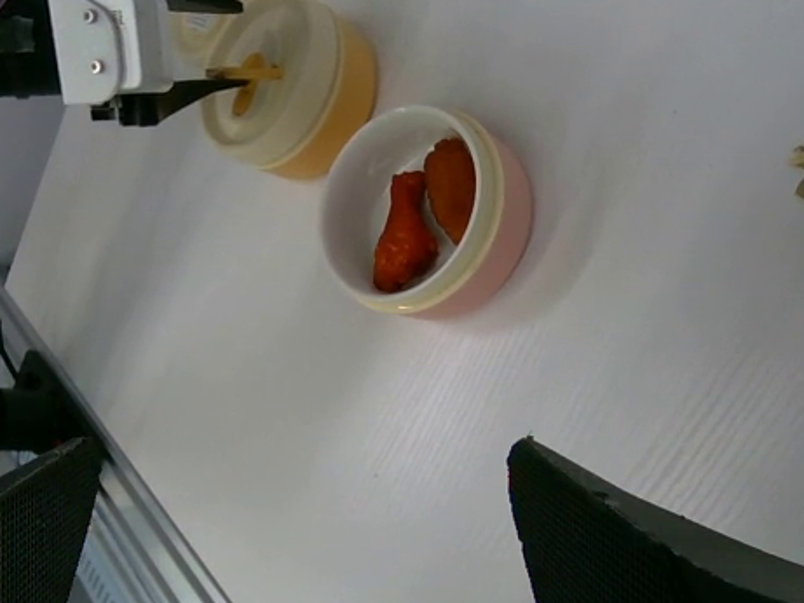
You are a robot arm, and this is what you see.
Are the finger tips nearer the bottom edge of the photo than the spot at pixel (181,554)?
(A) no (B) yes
A

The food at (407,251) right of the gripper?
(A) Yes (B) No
A

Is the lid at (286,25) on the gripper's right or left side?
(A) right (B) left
B

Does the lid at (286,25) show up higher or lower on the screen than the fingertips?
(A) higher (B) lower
A

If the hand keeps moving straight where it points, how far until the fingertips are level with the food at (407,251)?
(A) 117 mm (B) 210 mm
B

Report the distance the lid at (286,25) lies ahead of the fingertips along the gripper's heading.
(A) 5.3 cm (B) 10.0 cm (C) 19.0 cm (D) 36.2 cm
D

